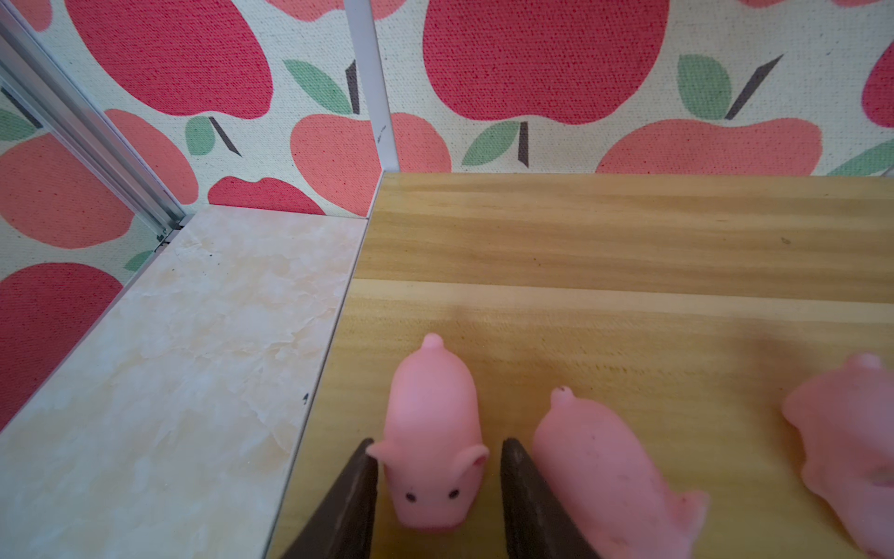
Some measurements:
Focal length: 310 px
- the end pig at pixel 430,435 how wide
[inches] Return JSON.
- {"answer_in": 1.2}
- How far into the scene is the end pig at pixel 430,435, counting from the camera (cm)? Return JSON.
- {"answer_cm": 8.5}
